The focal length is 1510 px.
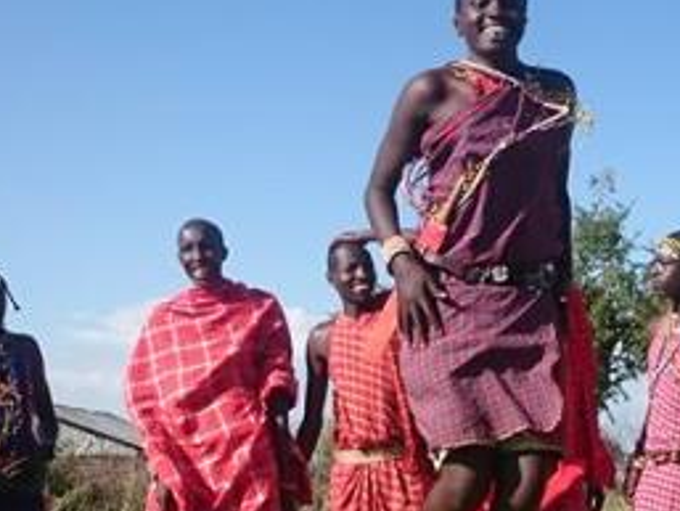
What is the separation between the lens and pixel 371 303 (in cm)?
680

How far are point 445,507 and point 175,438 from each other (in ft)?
7.53

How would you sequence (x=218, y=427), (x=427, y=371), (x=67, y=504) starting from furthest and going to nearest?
(x=67, y=504) > (x=218, y=427) > (x=427, y=371)

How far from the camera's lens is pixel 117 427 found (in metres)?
26.8

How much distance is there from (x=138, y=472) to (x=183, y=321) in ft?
57.8

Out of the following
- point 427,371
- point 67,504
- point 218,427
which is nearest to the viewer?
point 427,371

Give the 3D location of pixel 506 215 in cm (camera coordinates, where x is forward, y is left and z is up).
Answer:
(446, -49, 12)

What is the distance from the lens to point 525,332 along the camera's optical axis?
4441mm

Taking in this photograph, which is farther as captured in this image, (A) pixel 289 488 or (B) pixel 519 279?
(A) pixel 289 488

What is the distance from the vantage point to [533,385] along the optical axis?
14.5 ft

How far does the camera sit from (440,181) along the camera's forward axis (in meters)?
4.48

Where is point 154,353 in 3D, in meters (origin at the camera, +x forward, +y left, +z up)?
(6.63, 0.81, -0.43)

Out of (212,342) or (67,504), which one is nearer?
(212,342)

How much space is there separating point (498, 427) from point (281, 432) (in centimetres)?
232

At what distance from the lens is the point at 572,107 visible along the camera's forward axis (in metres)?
4.57

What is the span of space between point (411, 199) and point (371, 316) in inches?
88.8

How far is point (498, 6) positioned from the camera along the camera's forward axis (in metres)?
4.54

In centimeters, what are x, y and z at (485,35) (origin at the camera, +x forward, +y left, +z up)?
(454, -44, 65)

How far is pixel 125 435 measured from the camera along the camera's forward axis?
85.8 ft

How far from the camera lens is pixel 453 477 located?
14.6ft

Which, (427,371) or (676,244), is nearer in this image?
(427,371)

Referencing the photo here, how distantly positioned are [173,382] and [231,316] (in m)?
0.38

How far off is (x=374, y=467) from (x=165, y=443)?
0.93 m
